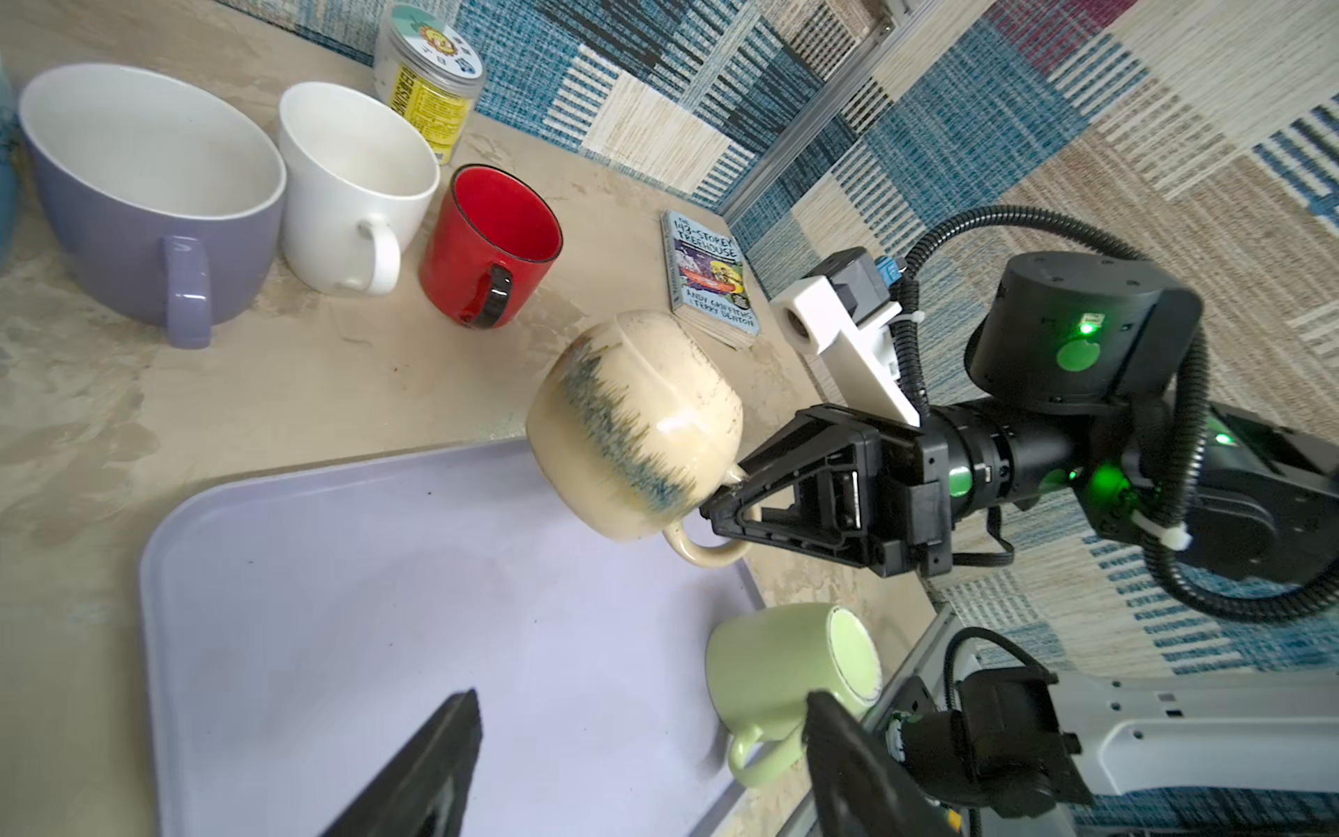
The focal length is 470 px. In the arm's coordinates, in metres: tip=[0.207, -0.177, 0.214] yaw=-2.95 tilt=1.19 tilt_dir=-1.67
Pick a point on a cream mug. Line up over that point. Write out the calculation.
Cream mug: pixel (634, 423)
Spot straight below the gripper: (384, 733)
Error right in the image ≈ 0.032 m
Error up in the image ≈ 0.095 m
Image right, in the arm's axes = (cos(yaw), sin(yaw)) = (cos(-2.95), sin(-2.95)) = (-0.982, -0.190)
Image up, in the arm's axes = (-sin(yaw), cos(yaw)) = (0.190, -0.982)
Move = error right × image right + error up × image up = 0.032 × (-0.982, -0.190) + 0.095 × (0.190, -0.982) = (-0.013, -0.099) m
Goal = tip + move = (0.207, -0.177) + (-0.013, -0.099) = (0.194, -0.276) m
Distance to move = √((-0.013)² + (-0.099)²) = 0.100 m
Lined up before the move (within 0.02 m)? 0.100 ≥ 0.02, so no
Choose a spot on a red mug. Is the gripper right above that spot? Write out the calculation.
Red mug: pixel (499, 224)
Spot straight below the gripper: (384, 733)
Error right in the image ≈ -0.015 m, after correcting for the viewing angle (in raw pixels, the point is right of the landing spot)
Error up in the image ≈ 0.335 m
Image right, in the arm's axes = (cos(yaw), sin(yaw)) = (cos(-2.95), sin(-2.95)) = (-0.982, -0.190)
Image up, in the arm's axes = (-sin(yaw), cos(yaw)) = (0.190, -0.982)
Move = error right × image right + error up × image up = -0.015 × (-0.982, -0.190) + 0.335 × (0.190, -0.982) = (0.078, -0.326) m
Goal = tip + move = (0.207, -0.177) + (0.078, -0.326) = (0.285, -0.503) m
Distance to move = √(0.078² + (-0.326)²) = 0.335 m
Lined up (within 0.02 m)? 0.335 ≥ 0.02, so no
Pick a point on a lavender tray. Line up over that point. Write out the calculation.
Lavender tray: pixel (365, 588)
Spot straight below the gripper: (384, 733)
Error right in the image ≈ -0.027 m
Error up in the image ≈ 0.060 m
Image right, in the arm's axes = (cos(yaw), sin(yaw)) = (cos(-2.95), sin(-2.95)) = (-0.982, -0.190)
Image up, in the arm's axes = (-sin(yaw), cos(yaw)) = (0.190, -0.982)
Move = error right × image right + error up × image up = -0.027 × (-0.982, -0.190) + 0.060 × (0.190, -0.982) = (0.038, -0.054) m
Goal = tip + move = (0.207, -0.177) + (0.038, -0.054) = (0.245, -0.231) m
Distance to move = √(0.038² + (-0.054)²) = 0.066 m
Lined up before the move (within 0.02 m)? 0.066 ≥ 0.02, so no
